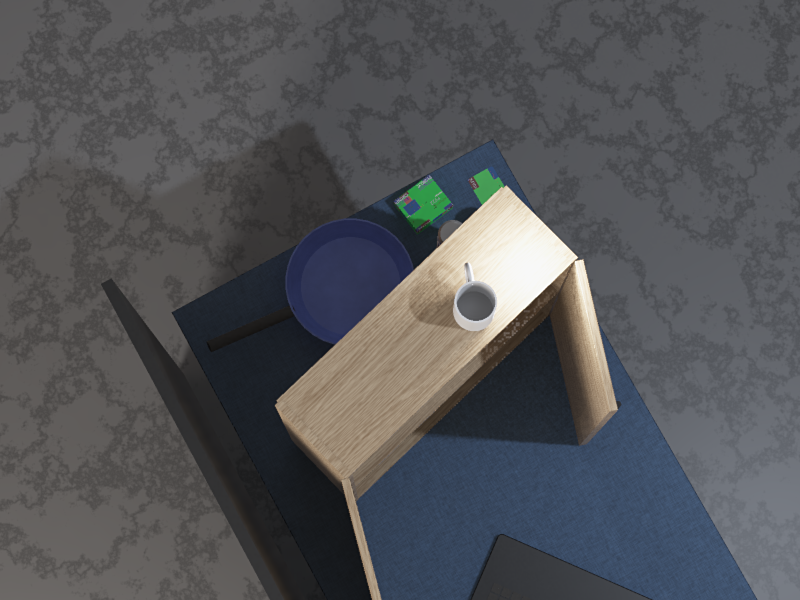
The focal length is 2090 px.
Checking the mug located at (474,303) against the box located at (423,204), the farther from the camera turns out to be the box.
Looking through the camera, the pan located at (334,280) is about 3.90 meters away.
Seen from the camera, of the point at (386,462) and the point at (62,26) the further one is the point at (62,26).
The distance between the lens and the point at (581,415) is 3.71 meters.
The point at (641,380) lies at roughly 4.62 meters from the camera.
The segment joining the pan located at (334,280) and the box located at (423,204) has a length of 0.22 meters.
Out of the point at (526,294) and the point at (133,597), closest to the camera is the point at (526,294).
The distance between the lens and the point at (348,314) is 3.89 meters.
